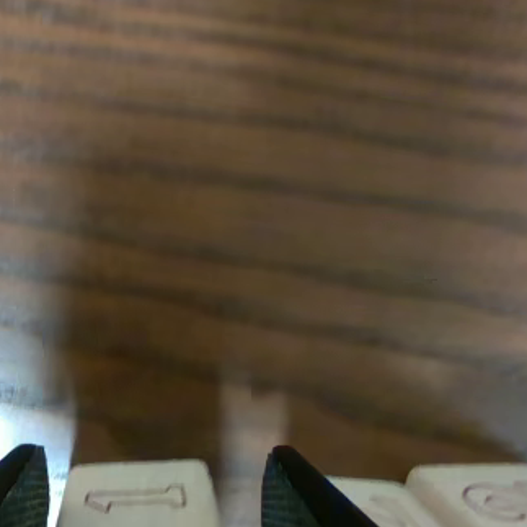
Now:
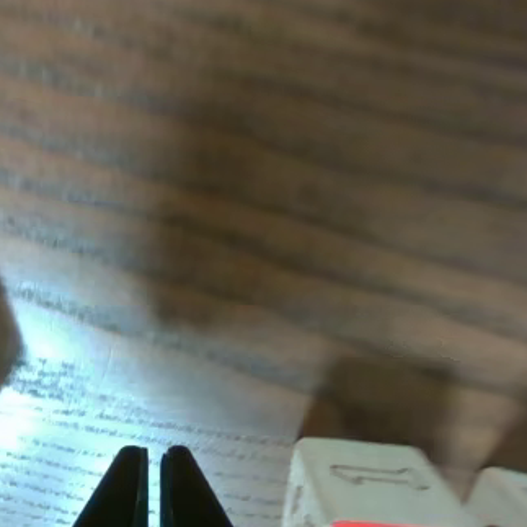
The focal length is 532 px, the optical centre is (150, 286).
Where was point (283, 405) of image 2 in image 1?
[47, 431]
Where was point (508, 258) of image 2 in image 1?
[255, 244]
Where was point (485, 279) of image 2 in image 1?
[236, 269]
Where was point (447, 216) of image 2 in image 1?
[183, 205]
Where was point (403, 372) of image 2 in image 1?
[171, 379]
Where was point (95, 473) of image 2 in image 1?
out of view
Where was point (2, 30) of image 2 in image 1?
out of view
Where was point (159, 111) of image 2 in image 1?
out of view
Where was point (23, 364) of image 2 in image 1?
out of view
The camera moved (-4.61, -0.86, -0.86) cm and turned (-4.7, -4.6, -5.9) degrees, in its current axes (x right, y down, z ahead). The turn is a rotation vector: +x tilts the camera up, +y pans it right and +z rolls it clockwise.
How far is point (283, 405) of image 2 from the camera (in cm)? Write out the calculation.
Same point in image 1: (47, 431)
Lens distortion: small
Corrected for the turn = (47, 431) rotated by (4.7, 4.6, 5.9) degrees = (80, 375)
Parallax in x = 80 - 283 = -203 px
Pixels from centre = 80 - 150 = -70 px
Depth = (focal length × move right - pixels from centre × move ahead) / parallax = (532 × (-4.61) - (-70) × (-0.86)) / (-203) = (-2452.52 - 60.2) / (-203) = -2512.72 / (-203) = 12.4 cm
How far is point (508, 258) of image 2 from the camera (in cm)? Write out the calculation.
Same point in image 1: (255, 244)
Lens distortion: small
Corrected for the turn = (255, 244) rotated by (4.7, 4.6, 5.9) degrees = (308, 212)
Parallax in x = 308 - 508 = -200 px
Pixels from centre = 308 - 150 = 158 px
Depth = (focal length × move right - pixels from centre × move ahead) / parallax = (532 × (-4.61) - 158 × (-0.86)) / (-200) = (-2452.52 - (-135.88)) / (-200) = -2316.64 / (-200) = 11.6 cm
